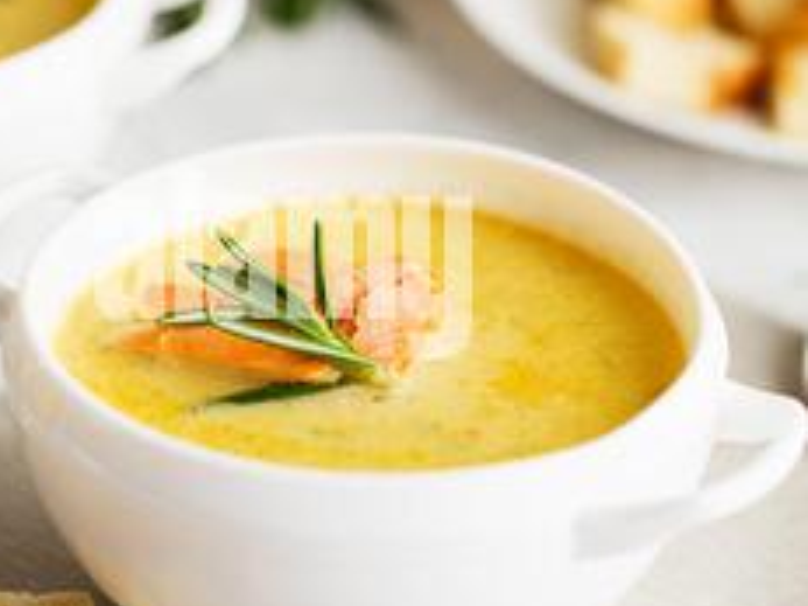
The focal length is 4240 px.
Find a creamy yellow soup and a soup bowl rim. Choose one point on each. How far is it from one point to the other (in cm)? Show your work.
Creamy yellow soup: pixel (442, 411), depth ≈ 73.1 cm
Soup bowl rim: pixel (341, 478), depth ≈ 69.5 cm
Difference across the image ≈ 2.1 cm
Depth difference = 73.1 − 69.5 = 3.6 cm
Total distance = √(difference across the image² + depth difference²) = √(2.1² + 3.6²) = 4.2 cm
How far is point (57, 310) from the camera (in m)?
0.759
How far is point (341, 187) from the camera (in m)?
0.796
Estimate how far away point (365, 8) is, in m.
1.047
